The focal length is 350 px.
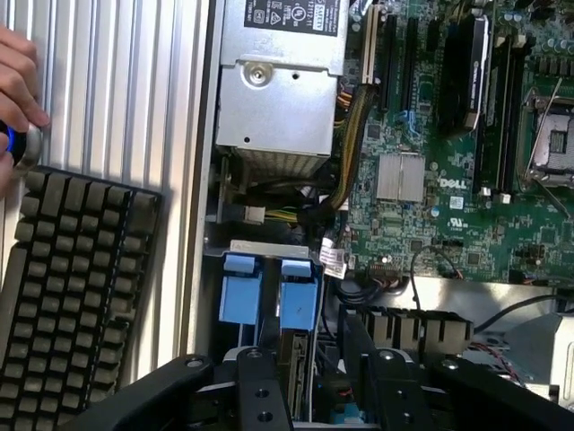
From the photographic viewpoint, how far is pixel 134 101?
1.171 feet

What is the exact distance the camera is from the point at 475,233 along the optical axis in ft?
1.131

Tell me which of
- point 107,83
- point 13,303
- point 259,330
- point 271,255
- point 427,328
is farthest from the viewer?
point 107,83

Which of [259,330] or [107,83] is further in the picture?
[107,83]

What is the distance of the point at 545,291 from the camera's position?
0.351 m

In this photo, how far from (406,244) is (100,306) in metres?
0.296

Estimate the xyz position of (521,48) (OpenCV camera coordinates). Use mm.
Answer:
(221, -161, 328)

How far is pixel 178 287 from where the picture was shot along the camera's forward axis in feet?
1.173

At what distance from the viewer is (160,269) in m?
0.357

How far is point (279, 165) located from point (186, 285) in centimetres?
10.1

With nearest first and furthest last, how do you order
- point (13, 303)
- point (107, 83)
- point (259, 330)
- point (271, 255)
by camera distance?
point (271, 255) → point (259, 330) → point (13, 303) → point (107, 83)

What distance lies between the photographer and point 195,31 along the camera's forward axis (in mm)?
356

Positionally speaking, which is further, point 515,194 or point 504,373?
point 515,194

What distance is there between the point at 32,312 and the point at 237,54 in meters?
0.303

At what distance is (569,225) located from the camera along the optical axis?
0.348 m

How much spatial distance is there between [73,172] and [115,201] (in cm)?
5.7

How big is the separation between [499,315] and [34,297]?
16.83 inches

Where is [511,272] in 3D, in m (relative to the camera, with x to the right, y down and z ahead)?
(0.222, 0.052, 0.344)

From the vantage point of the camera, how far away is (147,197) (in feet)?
1.064

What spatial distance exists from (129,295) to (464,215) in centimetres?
33.0

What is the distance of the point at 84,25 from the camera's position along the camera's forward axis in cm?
35.3

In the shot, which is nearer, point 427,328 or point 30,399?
point 427,328

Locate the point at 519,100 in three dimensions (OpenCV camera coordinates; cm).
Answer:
(22.5, -11.5, 33.6)
